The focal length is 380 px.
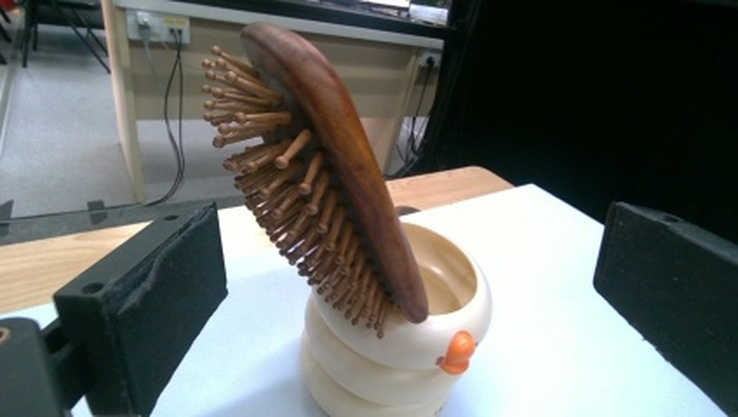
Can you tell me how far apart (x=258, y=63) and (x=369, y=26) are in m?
1.190

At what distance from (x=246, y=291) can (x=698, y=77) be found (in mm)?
1145

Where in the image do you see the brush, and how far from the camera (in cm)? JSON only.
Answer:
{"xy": [336, 186], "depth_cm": 11.1}

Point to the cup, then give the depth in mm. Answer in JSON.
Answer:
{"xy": [395, 346], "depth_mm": 180}

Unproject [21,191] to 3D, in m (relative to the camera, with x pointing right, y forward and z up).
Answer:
(-1.308, 1.413, 0.064)

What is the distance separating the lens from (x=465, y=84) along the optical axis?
142.6 cm

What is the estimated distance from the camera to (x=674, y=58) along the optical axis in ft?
3.086

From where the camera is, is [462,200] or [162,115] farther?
[162,115]

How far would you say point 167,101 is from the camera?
1301 millimetres

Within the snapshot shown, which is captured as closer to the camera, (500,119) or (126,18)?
(126,18)

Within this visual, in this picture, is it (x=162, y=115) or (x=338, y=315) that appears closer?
(x=338, y=315)

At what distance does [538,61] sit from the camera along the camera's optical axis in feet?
4.114

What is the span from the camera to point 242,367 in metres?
0.246

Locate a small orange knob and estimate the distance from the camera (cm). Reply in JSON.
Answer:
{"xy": [455, 353], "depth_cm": 17.9}

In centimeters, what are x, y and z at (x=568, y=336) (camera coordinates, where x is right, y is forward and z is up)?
(17.6, 33.2, -11.3)

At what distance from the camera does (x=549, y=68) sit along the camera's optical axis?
1.226 metres

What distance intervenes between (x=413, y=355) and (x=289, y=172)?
11.7 centimetres

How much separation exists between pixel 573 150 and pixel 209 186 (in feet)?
4.526

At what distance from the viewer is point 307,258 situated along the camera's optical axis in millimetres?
128

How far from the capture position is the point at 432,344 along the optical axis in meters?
0.178
